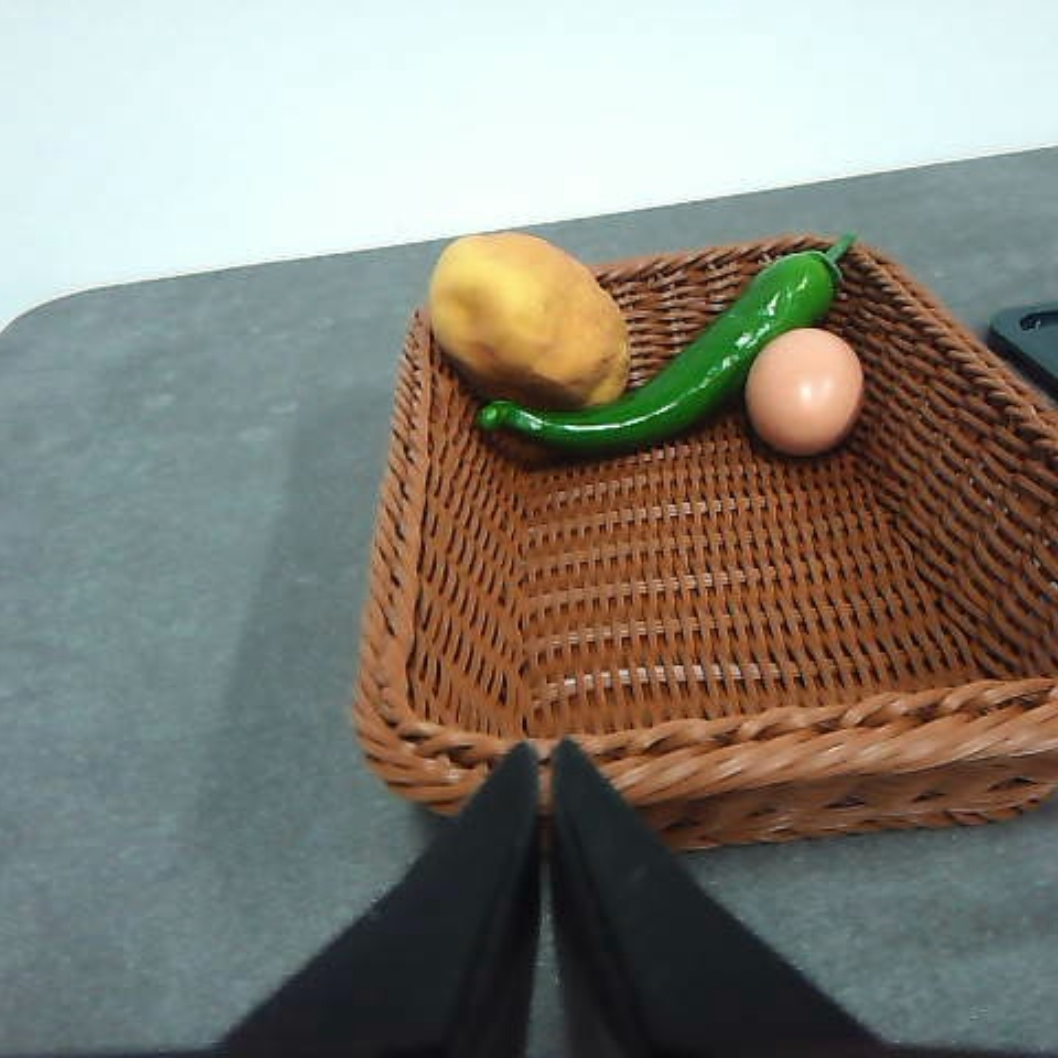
Sweeping a vertical line from the image's left edge toward its right, would it reach the green pepper at (x=790, y=296) before the orange-yellow oval fruit at (x=525, y=320)?
Answer:
no
If a vertical line swept across the image from left to right, which would it hit last: the orange-yellow oval fruit at (x=525, y=320) or the green pepper at (x=790, y=296)?
Answer:
the green pepper
